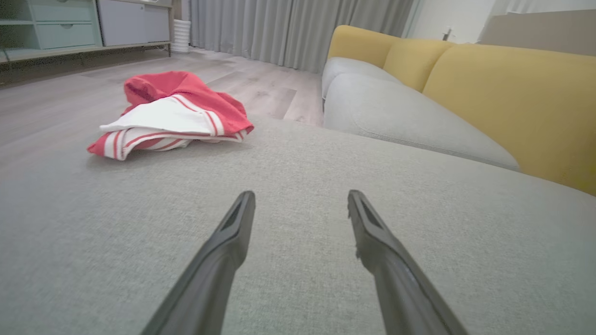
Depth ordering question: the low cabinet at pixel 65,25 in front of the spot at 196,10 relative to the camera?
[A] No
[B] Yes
[B]
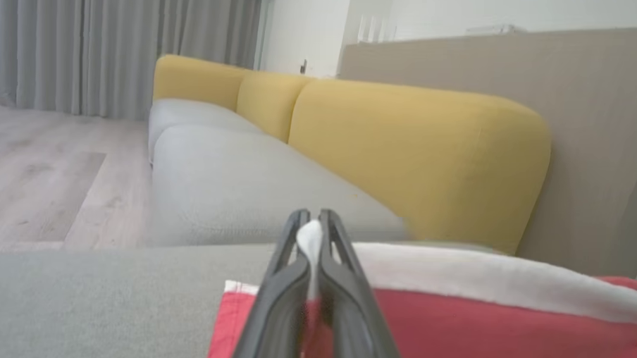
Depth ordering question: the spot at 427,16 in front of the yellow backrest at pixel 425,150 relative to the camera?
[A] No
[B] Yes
[A]
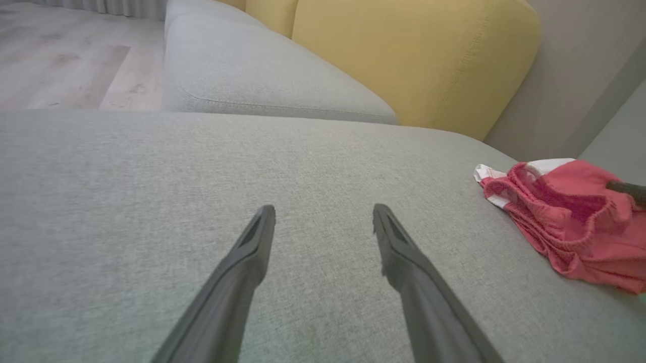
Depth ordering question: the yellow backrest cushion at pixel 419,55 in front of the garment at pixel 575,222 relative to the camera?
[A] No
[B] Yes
[A]
